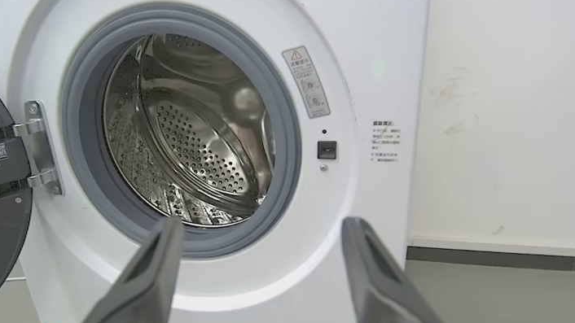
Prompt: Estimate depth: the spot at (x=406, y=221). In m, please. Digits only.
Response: 0.473

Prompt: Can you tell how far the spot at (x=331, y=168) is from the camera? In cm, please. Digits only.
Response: 49.2

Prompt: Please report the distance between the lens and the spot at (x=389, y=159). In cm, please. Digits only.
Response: 45.6

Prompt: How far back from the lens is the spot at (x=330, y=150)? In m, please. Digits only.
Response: 0.486

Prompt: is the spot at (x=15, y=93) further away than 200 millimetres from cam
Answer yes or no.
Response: yes

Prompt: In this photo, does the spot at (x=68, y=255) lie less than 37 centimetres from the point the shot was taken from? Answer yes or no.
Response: no

